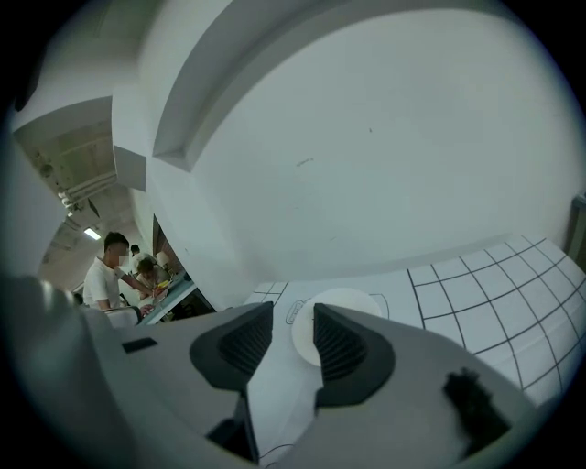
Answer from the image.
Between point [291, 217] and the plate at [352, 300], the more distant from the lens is point [291, 217].
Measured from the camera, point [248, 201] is 496 mm away.
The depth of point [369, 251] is 368 mm.
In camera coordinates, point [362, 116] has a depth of 232 mm.
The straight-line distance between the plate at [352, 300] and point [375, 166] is 292 mm.
